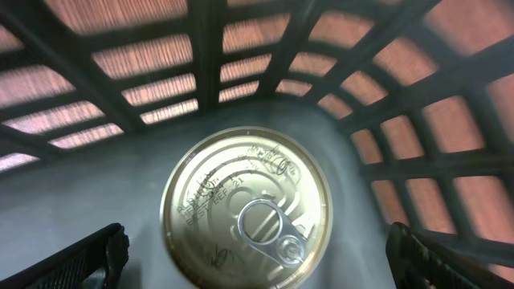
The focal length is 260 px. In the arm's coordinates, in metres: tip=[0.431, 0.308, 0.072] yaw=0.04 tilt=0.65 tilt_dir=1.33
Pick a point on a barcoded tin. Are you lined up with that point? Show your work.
Barcoded tin: at (246, 168)
Spot straight below the gripper: (245, 228)
Offset right in the image ≈ 0.000 m
Offset up in the image ≈ 0.027 m
Image right, in the arm's axes = (cos(yaw), sin(yaw)) = (cos(0.04), sin(0.04)) = (0.999, 0.040)
Image up, in the arm's axes = (-sin(yaw), cos(yaw)) = (-0.040, 0.999)
Move = offset right × image right + offset up × image up = 0.000 × (0.999, 0.040) + 0.027 × (-0.040, 0.999) = (-0.001, 0.027) m
Target = tip + move = (0.431, 0.308) + (-0.001, 0.027) = (0.430, 0.335) m
Distance to move = √((-0.001)² + 0.027²) = 0.027 m
Lined up (within 0.02 m)? 0.027 ≥ 0.02, so no
